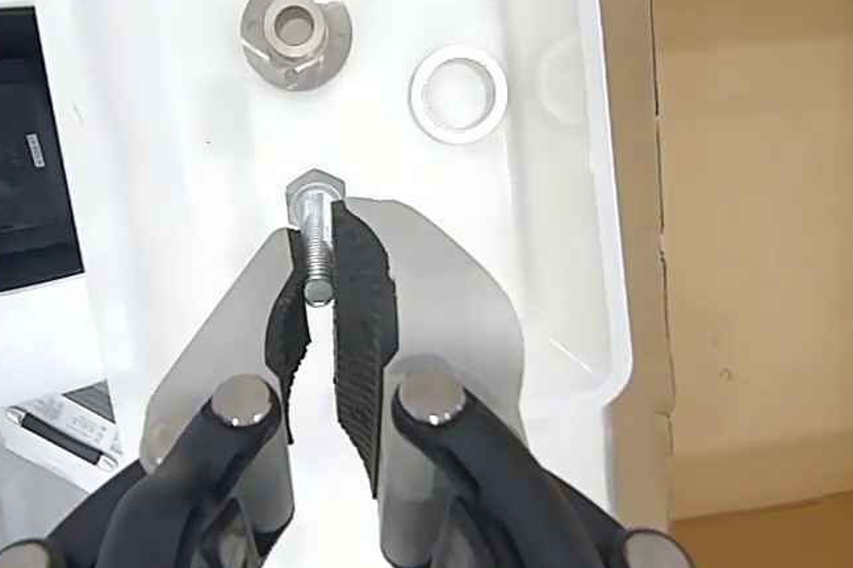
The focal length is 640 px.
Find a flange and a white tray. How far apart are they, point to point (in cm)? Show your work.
Flange: pixel (297, 30), depth ≈ 30.6 cm
White tray: pixel (577, 9), depth ≈ 23.6 cm
Gap across the image ≈ 11.5 cm
Depth gap = 30.6 − 23.6 = 7.0 cm
Distance = √(gap across the image² + depth gap²) = √(11.5² + 7.0²) = 13.5 cm
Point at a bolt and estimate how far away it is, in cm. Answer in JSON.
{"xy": [317, 218], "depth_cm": 13.0}
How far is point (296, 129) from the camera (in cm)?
33.0
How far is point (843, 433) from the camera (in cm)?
36.0
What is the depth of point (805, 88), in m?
0.334
